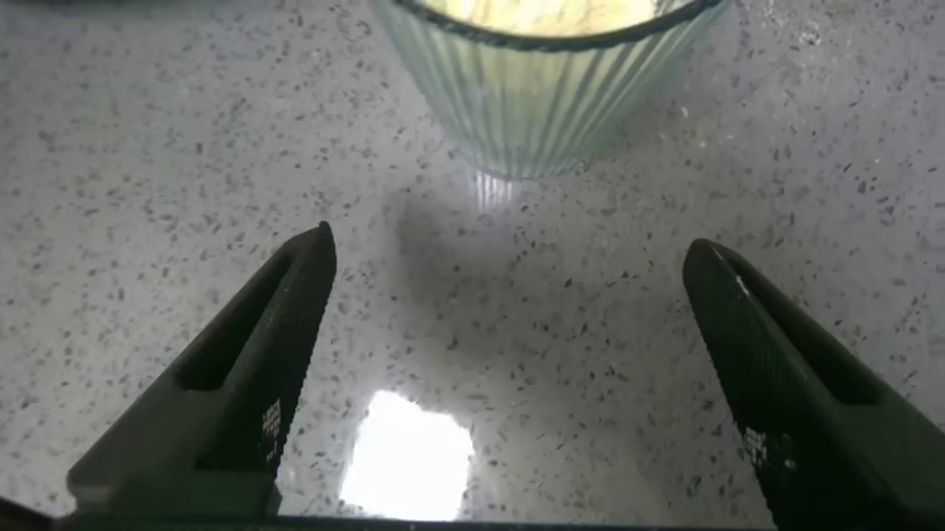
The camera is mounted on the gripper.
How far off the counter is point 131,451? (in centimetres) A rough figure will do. 12 centimeters.
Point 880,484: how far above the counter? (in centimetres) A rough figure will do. 11 centimeters.
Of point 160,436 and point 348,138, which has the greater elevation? Point 160,436.
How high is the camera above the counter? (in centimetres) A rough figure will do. 18 centimeters.
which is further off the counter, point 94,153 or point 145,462 Point 145,462.
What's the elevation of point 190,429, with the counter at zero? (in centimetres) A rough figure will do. 11 centimeters.
